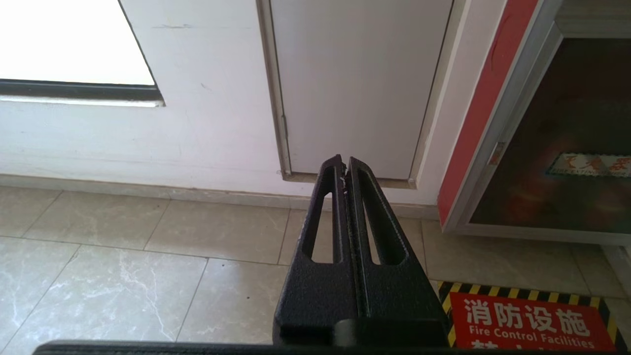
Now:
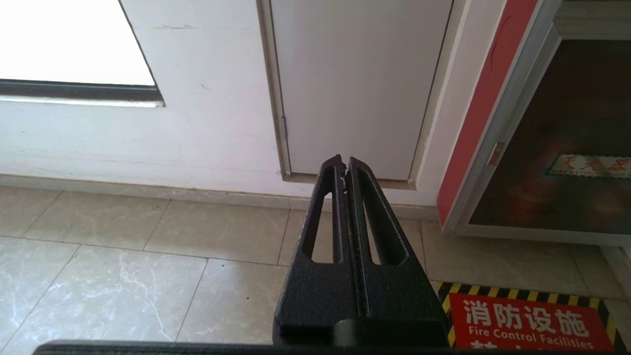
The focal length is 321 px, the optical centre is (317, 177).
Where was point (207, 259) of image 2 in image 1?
[207, 259]
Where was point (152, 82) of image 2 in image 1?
[151, 81]
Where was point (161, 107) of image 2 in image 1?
[161, 106]
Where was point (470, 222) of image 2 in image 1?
[471, 221]
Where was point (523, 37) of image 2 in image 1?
[524, 36]
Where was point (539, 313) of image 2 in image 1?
[540, 313]
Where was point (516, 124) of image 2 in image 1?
[517, 123]
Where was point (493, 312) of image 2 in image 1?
[494, 312]
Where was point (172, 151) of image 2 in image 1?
[172, 150]
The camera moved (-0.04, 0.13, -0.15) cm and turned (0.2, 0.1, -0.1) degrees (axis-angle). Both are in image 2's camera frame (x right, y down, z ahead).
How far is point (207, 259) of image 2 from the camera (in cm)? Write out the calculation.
In image 1: (207, 259)
Lens distortion: small
Corrected for the turn = (207, 259) rotated by (-0.2, -0.1, 0.1) degrees = (206, 260)
Disparity in x = 206 − 207 = -1 px, too small to triangulate
Depth by eye ≈ 134.4 cm
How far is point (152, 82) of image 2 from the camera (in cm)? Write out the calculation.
In image 1: (151, 81)
Lens distortion: small
Corrected for the turn = (151, 81) rotated by (-0.2, -0.1, 0.1) degrees = (151, 82)
Disparity in x = 151 − 152 = -1 px, too small to triangulate
Depth by eye ≈ 120.6 cm
